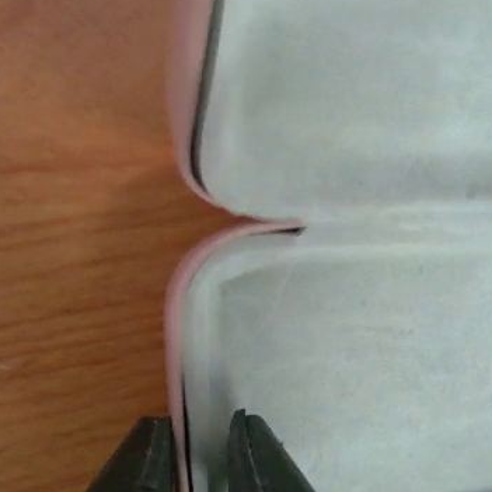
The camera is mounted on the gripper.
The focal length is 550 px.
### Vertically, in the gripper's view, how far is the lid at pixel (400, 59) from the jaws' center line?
In the wrist camera image, the vertical offset of the lid at pixel (400, 59) from the gripper's pointing line is 6.1 cm up.

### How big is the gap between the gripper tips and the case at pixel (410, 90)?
The distance from the fingertips to the case at pixel (410, 90) is 7.6 cm.

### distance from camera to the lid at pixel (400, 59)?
The lid at pixel (400, 59) lies at roughly 10.2 cm from the camera.

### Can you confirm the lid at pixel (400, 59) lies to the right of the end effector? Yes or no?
Yes

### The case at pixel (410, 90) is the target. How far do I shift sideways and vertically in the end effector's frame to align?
The alignment correction needed for the case at pixel (410, 90) in the end effector's frame is 3.9 cm right and 5.6 cm up.

